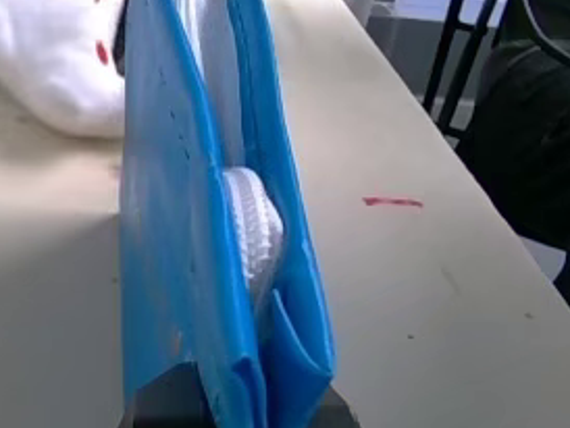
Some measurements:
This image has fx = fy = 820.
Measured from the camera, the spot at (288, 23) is 43.2 cm away.
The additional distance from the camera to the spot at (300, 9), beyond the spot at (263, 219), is 37.3 cm.
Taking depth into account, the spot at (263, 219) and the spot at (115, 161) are 20.0 cm apart.
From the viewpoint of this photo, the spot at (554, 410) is 20.4 cm away.
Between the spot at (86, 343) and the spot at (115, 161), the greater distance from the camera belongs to the spot at (115, 161).
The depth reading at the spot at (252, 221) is 8.3 cm.
